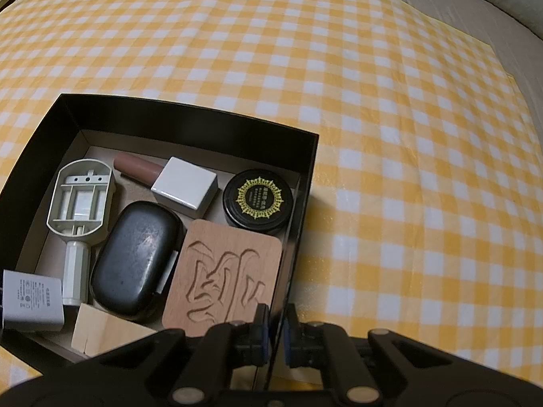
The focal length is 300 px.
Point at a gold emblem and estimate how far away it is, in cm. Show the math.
Location: (259, 181)
Opposite edges: (238, 191), (280, 204)
Apparent span = √((280 − 238)² + (204 − 191)²) = 44 px
Real span ≈ 3.1 cm
Depth = focal length × real span ÷ apparent span = 300 × 3.1 ÷ 44 = 21.1 cm
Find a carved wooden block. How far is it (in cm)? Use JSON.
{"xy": [226, 272], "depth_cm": 18.7}
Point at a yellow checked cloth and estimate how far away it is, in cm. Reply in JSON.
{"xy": [430, 237], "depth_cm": 23.1}
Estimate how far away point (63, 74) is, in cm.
25.1
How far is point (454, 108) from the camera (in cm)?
29.1
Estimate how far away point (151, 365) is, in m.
0.064
